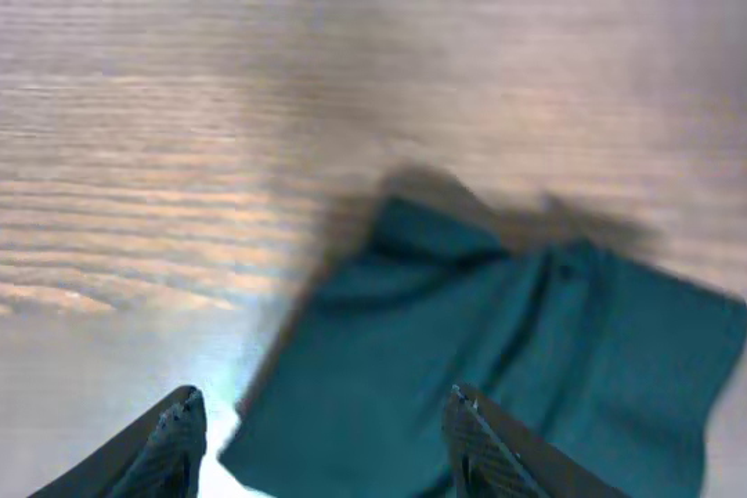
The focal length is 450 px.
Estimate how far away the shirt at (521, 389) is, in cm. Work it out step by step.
Actual span: about 21.2 cm
Edge pixels: (288, 337), (704, 431)
Span in the image = sqrt((704 - 288)^2 + (431 - 337)^2) = 426 px
Distance from the camera = focal length * actual span / span in the image = 450 * 21.2 / 426 = 22.4 cm
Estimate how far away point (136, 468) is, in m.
0.063
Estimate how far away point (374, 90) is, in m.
0.274
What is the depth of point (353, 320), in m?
0.251
